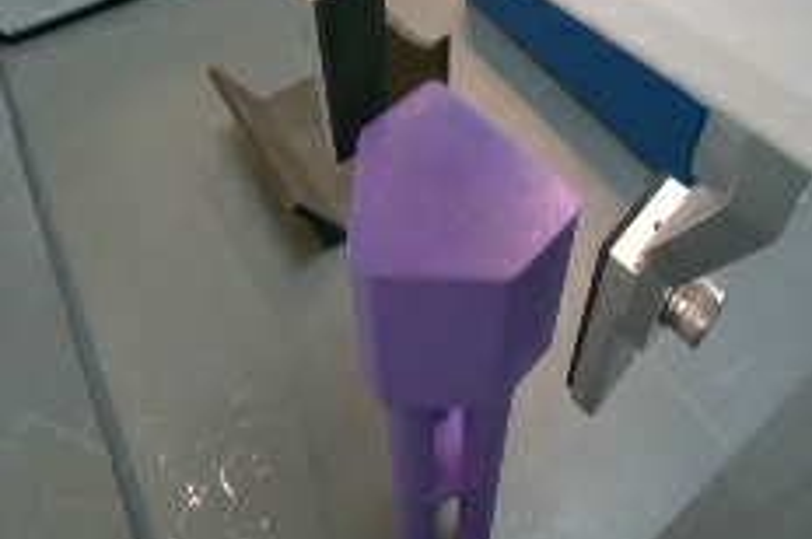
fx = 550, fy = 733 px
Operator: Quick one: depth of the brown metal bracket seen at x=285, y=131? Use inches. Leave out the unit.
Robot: 14.5
